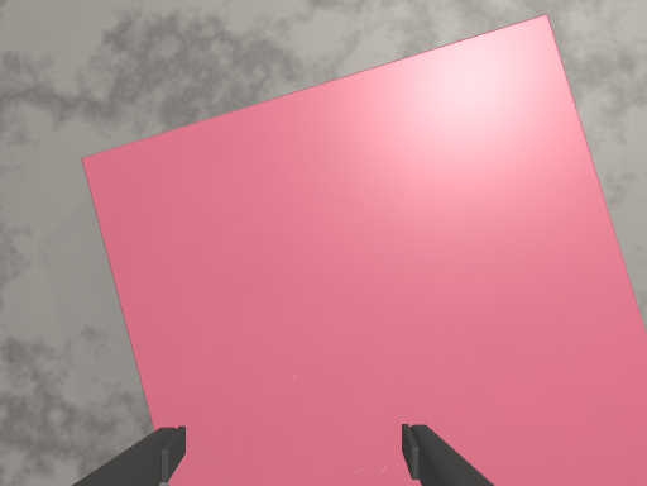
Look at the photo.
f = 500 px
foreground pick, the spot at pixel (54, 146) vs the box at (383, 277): the box at (383, 277)
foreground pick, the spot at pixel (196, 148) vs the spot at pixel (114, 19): the spot at pixel (196, 148)
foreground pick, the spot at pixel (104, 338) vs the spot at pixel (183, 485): the spot at pixel (183, 485)
